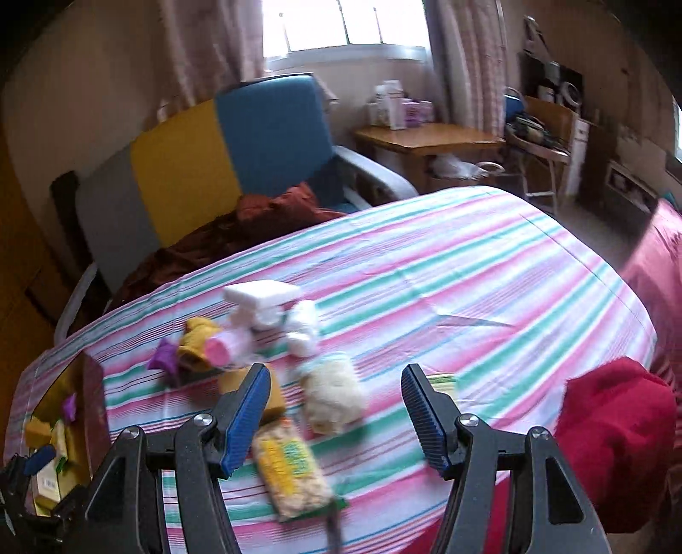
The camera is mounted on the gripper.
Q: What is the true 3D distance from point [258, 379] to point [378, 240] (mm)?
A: 368 mm
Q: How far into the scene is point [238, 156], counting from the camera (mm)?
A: 791 mm
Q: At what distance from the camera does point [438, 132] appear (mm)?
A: 899 mm
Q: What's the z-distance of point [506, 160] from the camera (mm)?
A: 1190 mm
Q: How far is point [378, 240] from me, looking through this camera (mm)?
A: 433 mm
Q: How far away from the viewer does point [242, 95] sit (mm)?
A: 696 mm
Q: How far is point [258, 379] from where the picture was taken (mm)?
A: 106 mm
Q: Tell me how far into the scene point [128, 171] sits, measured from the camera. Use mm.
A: 682 mm
